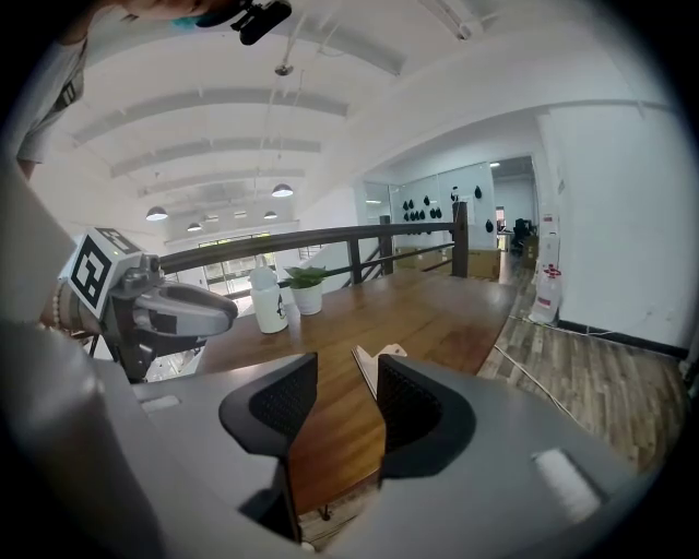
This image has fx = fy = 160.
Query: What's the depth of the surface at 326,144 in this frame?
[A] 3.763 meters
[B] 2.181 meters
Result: [A] 3.763 meters
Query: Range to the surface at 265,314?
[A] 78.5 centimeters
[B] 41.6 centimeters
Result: [B] 41.6 centimeters
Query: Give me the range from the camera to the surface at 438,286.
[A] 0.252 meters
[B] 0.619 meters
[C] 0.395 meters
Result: [B] 0.619 meters
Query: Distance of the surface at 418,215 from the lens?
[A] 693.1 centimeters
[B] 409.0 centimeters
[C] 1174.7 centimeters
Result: [B] 409.0 centimeters
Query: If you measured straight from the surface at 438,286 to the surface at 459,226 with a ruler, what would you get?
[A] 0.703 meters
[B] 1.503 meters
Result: [B] 1.503 meters
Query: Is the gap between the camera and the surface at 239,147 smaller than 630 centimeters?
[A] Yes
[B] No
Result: [A] Yes
